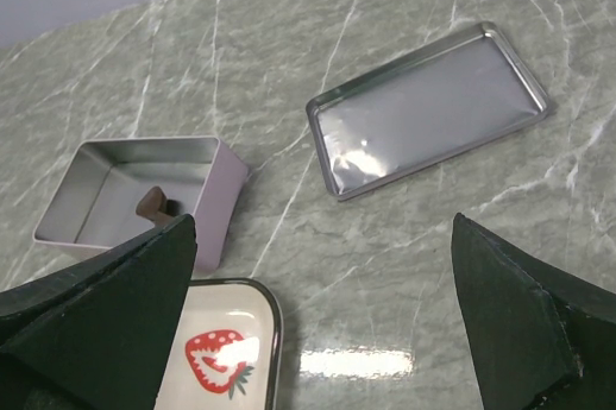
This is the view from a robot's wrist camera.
Moving the white strawberry-print tray at pixel (215, 401) the greatest distance sideways to touch a side border, which border, right or left, would it touch?
a. right
b. left

a.

Would the metal tin at pixel (462, 92) be cut away before the middle if you cropped the photo bit by bit from its left side?
a. no
b. yes

a.

